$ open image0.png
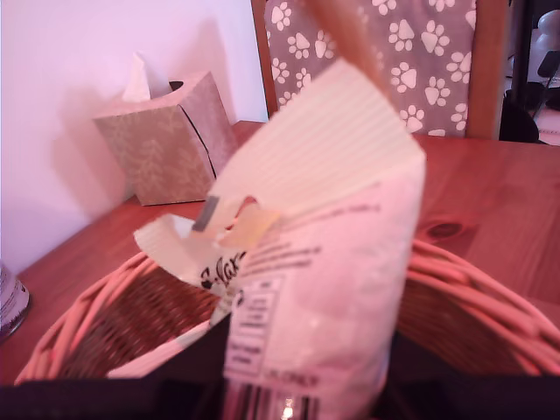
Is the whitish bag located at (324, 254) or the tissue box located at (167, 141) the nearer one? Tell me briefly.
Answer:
The whitish bag.
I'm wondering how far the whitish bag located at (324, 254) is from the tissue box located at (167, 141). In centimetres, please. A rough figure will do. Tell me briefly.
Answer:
approx 37 cm
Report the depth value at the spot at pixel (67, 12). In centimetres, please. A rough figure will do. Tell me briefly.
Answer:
It's 42 cm away.
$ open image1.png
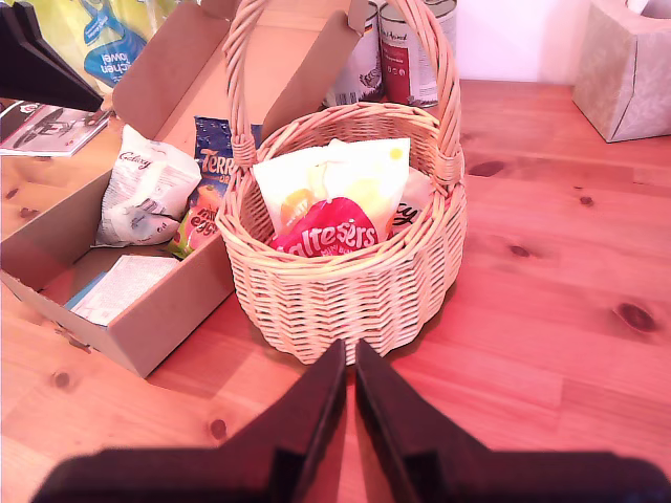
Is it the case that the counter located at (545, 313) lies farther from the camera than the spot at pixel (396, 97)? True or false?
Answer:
false
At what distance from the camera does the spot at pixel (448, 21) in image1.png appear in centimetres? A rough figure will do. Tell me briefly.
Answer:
Approximately 59 cm.
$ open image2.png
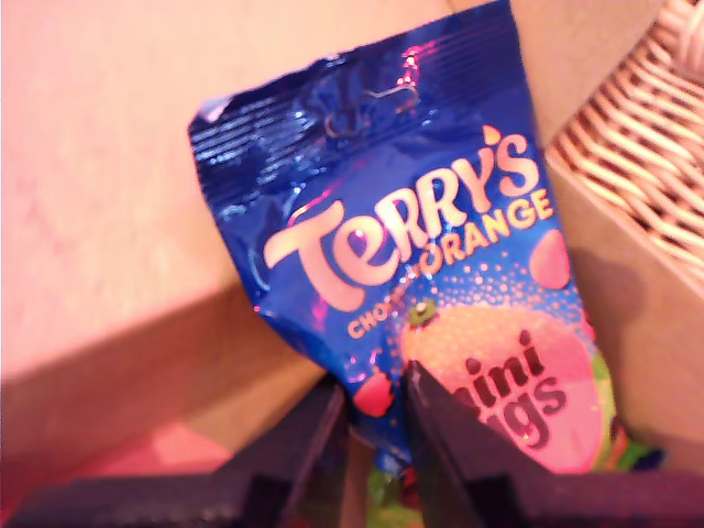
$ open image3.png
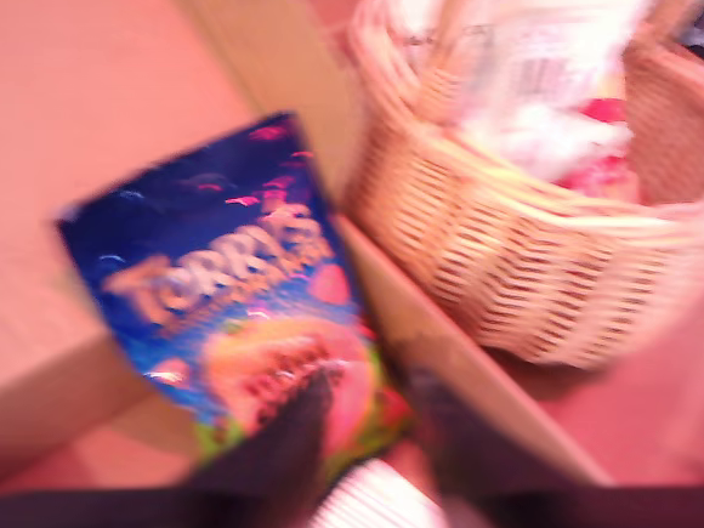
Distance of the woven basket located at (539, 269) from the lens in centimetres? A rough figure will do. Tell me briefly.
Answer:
23 cm, roughly.
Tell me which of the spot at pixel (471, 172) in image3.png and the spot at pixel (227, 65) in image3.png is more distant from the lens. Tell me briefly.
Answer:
The farther one is the spot at pixel (227, 65) in image3.png.
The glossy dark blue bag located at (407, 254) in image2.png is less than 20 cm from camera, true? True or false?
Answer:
true
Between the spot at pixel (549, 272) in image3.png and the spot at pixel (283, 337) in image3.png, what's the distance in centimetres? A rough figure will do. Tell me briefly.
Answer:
About 12 cm.
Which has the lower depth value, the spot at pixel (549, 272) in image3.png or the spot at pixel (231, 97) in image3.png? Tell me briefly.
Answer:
The spot at pixel (549, 272) in image3.png, by the look of it.
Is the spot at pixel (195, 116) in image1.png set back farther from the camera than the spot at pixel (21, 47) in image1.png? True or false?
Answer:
true
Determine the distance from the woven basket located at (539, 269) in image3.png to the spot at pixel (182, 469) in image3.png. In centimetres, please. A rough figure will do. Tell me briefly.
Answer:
That's roughly 18 cm.
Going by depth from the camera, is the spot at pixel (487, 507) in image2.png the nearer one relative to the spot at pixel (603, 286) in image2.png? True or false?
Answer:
true
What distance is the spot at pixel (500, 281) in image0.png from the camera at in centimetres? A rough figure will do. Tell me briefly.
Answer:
Looks like 28 cm.
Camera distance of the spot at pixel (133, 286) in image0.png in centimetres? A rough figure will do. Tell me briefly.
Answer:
20 cm, roughly.
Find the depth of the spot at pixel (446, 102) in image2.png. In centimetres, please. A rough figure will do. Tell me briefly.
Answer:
13 cm or so.
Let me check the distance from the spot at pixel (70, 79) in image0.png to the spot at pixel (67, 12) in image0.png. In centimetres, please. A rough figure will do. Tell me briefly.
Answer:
roughly 7 cm
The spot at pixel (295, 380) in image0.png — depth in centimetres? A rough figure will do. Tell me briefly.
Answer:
Estimated at 7 cm.
